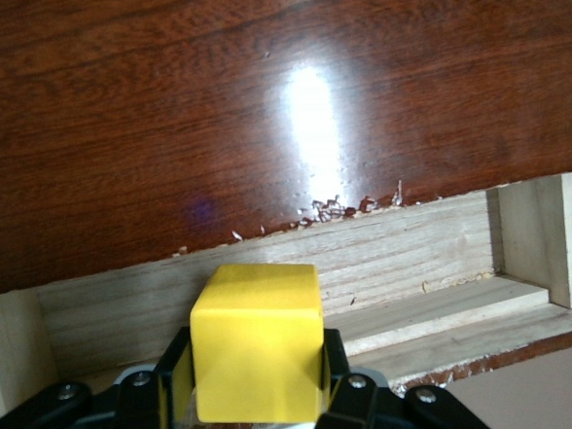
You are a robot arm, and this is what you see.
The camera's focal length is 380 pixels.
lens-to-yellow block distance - 13.9 cm
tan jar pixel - not in the image
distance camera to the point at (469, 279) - 26.6 cm
